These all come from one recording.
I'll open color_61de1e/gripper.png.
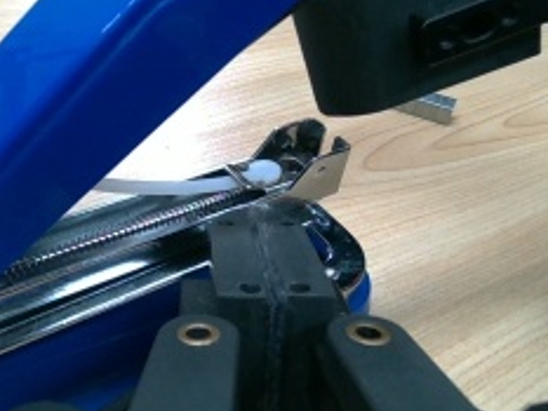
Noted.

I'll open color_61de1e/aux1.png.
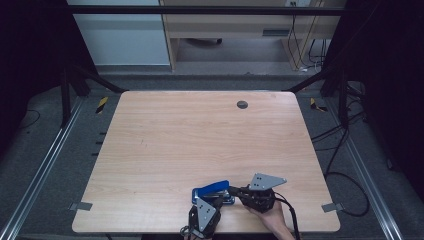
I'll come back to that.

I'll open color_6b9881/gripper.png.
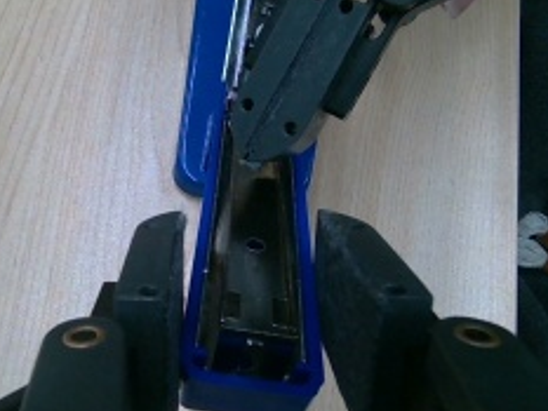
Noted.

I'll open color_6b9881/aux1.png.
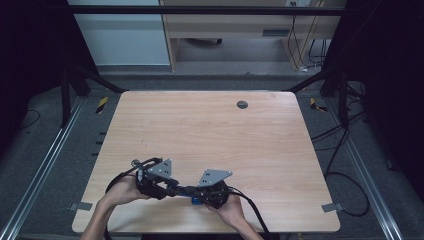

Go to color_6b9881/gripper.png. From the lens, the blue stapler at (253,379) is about 7.5 cm away.
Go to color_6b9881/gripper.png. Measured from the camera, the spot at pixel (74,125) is 18.5 cm away.
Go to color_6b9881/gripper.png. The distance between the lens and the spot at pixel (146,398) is 7.2 cm.
